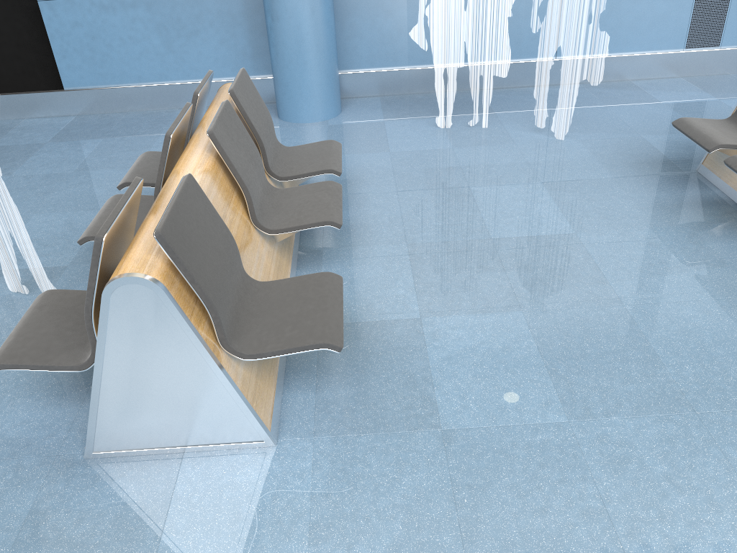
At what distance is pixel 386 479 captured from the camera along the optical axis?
2.27 metres

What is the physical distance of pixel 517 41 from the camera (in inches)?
238

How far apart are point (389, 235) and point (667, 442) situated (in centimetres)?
196

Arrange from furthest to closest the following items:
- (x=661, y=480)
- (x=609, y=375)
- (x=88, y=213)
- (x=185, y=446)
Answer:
(x=88, y=213)
(x=609, y=375)
(x=185, y=446)
(x=661, y=480)

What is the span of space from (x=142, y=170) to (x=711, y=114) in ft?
14.8

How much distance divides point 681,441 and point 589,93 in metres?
4.38

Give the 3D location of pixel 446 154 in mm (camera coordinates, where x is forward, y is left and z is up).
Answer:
(4857, -594, 928)

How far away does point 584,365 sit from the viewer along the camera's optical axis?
107 inches

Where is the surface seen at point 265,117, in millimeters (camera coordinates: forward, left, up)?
(3814, 617, 953)

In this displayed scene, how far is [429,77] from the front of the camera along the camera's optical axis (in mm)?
6165

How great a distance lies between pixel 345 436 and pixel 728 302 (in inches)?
77.6

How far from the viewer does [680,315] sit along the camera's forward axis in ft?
9.82

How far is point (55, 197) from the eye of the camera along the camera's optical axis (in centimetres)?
455

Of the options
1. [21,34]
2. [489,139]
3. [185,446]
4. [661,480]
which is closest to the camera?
[661,480]

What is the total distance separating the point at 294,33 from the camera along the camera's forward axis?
526 centimetres

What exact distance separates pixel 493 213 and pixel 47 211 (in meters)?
3.00

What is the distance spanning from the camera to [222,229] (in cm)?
251

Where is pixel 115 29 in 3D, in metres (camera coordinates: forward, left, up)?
(5.85, 2.32, 2.26)

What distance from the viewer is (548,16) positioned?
4.63 m

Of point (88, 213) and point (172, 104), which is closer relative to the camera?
point (88, 213)

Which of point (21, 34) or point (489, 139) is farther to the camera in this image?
point (21, 34)

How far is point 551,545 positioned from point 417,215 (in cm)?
236

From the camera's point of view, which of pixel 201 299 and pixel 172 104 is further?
pixel 172 104
